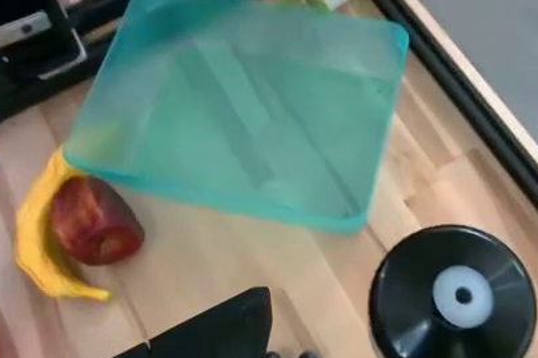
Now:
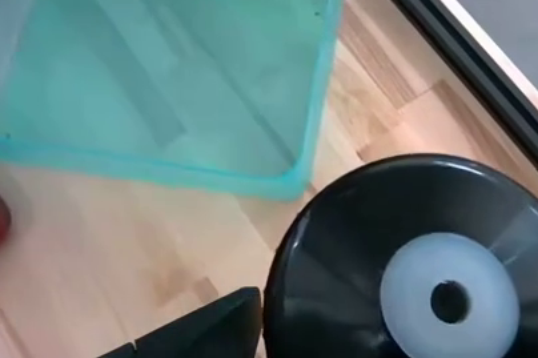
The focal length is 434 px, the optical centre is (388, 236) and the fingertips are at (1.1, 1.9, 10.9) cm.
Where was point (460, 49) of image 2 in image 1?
[489, 126]
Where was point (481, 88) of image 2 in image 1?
[505, 157]
